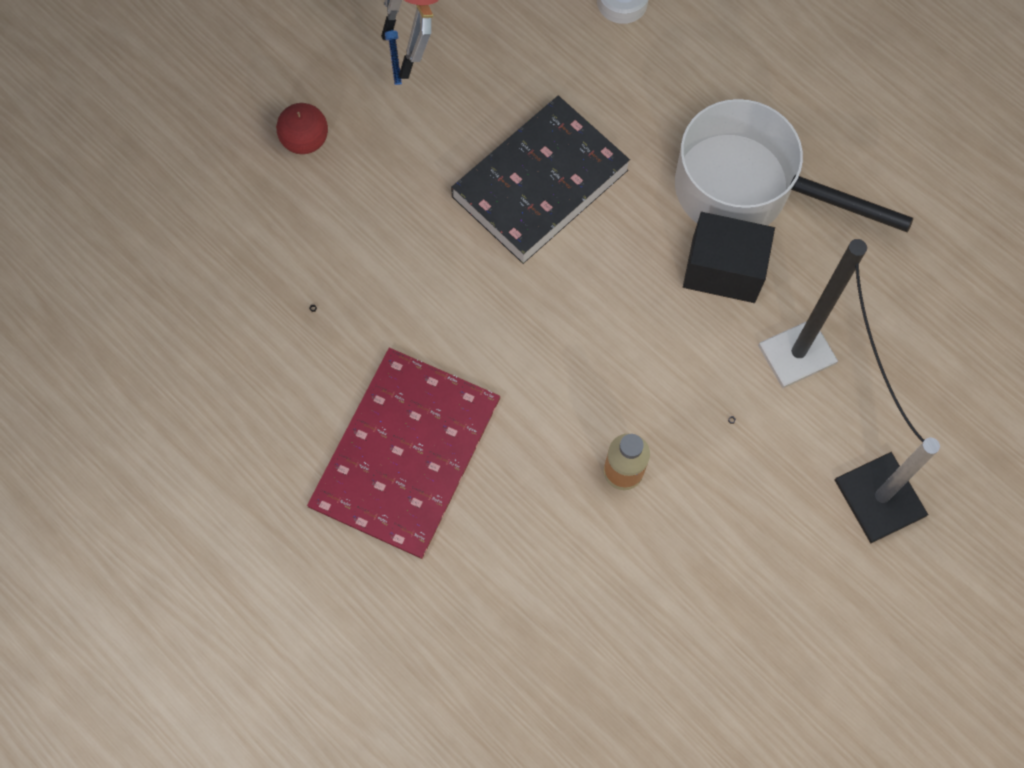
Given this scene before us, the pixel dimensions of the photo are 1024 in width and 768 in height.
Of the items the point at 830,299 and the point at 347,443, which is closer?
the point at 830,299

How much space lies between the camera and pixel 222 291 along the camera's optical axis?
2.044 m

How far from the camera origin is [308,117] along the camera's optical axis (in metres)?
2.063

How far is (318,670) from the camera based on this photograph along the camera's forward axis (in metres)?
1.868

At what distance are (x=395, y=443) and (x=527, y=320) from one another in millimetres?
258

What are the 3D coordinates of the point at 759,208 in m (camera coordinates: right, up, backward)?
(0.342, 0.243, -2.005)

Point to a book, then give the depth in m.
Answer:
[404, 452], 1.958 m

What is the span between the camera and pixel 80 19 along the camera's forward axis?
218.9 centimetres

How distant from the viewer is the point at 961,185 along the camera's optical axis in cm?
211.8

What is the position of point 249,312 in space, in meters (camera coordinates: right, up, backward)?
(-0.368, 0.100, -2.034)

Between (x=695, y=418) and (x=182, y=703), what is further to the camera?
(x=695, y=418)

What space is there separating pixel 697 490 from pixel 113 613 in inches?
31.03

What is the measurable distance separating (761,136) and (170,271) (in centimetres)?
87.3

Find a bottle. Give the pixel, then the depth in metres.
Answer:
[626, 461], 1.865 metres

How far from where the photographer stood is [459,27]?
2.195 m

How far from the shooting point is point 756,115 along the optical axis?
6.809 ft

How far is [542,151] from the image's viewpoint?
2088 mm

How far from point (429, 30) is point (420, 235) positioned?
0.289m

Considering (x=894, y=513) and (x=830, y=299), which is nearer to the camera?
(x=830, y=299)
